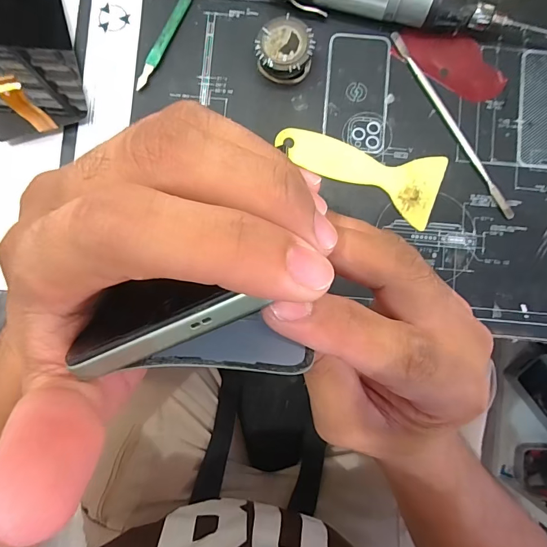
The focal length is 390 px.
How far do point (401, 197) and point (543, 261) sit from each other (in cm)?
11.4

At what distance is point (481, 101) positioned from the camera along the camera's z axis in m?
0.29

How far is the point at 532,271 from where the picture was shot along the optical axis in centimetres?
28.1

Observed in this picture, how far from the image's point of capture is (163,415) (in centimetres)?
46.6

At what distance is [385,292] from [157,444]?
1.325ft

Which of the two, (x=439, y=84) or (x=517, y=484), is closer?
(x=439, y=84)

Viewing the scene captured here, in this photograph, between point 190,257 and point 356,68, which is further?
point 356,68

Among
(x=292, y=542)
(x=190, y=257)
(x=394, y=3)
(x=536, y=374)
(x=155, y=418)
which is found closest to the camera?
(x=190, y=257)

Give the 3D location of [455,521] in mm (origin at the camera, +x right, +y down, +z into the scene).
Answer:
(109, 148, 230)

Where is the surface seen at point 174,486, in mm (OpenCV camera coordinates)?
(-114, 244, 443)

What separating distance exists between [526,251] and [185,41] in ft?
0.98

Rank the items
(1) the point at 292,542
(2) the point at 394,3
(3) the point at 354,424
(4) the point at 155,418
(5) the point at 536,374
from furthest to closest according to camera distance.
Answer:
(5) the point at 536,374 > (4) the point at 155,418 > (1) the point at 292,542 > (2) the point at 394,3 > (3) the point at 354,424

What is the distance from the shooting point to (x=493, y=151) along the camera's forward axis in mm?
285

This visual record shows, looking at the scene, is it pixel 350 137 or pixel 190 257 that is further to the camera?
pixel 350 137

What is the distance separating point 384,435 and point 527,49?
11.87 inches

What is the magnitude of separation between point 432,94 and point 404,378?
246 mm

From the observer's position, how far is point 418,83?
0.29 meters

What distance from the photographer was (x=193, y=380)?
1.683 feet

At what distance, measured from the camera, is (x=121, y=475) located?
0.44m

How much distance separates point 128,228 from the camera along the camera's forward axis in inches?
3.12

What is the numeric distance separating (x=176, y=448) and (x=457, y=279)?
1.205 feet

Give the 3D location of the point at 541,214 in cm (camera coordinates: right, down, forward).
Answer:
(19.6, -4.3, 28.2)

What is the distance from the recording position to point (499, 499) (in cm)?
25.3
